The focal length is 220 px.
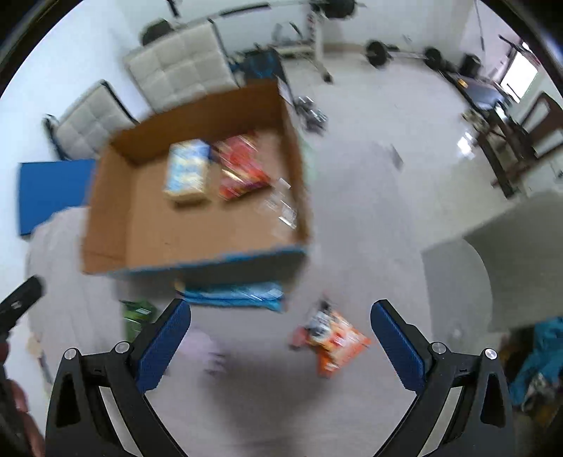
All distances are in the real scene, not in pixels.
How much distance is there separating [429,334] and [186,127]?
465 mm

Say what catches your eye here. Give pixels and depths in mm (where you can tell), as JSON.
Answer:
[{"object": "blue packet", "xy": [235, 295]}, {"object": "grey chair", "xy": [499, 260]}, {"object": "red snack bag", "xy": [243, 168]}, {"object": "green packet", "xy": [137, 314], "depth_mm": 238}, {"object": "orange snack bag", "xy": [330, 343], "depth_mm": 208}, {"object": "open cardboard box", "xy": [105, 210], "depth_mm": 270}]

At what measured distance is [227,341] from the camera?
222 mm

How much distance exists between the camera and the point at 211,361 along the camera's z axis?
8.48 inches

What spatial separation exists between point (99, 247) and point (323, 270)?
0.332 meters

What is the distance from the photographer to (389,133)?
3.596 feet

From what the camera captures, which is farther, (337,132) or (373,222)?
(337,132)

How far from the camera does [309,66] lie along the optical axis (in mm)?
1364

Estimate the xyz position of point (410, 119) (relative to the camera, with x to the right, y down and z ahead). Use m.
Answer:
(0.881, -0.809, 1.123)

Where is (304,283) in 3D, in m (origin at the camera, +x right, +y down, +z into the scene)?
(0.025, 0.050, 0.233)

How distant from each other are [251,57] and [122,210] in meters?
1.582

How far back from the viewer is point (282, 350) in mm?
214

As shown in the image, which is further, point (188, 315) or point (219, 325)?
point (219, 325)

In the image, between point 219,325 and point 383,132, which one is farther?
point 383,132

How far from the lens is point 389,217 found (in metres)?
0.245

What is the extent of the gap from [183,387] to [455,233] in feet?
4.219

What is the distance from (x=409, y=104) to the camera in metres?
1.166

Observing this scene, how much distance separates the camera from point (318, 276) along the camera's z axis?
234 mm
